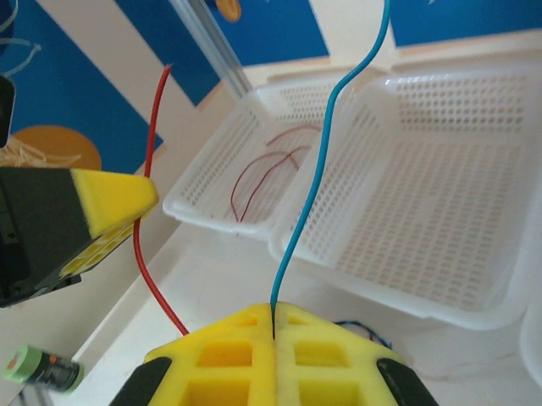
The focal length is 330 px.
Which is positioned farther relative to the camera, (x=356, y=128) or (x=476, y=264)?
(x=356, y=128)

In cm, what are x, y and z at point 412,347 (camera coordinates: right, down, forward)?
(15.7, 15.8, 36.1)

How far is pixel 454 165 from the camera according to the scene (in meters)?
0.48

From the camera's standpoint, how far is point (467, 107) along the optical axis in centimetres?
47.0

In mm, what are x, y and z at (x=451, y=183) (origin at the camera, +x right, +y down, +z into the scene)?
(254, -28, 460)

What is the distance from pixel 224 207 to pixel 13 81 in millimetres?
400

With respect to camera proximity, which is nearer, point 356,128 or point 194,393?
point 194,393

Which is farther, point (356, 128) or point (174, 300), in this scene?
point (174, 300)

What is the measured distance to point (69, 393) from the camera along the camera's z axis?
558mm

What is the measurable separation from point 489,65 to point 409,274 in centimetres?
29.1

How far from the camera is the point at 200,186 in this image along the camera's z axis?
2.097ft

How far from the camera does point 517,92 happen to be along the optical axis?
0.42 m

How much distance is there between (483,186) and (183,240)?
52.5 cm

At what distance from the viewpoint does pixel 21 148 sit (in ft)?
1.78

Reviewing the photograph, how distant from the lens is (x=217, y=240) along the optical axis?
24.66 inches

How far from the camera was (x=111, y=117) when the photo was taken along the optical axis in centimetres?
63.1

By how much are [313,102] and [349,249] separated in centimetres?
32.3

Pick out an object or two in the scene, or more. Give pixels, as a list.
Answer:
- blue cable [326, 144]
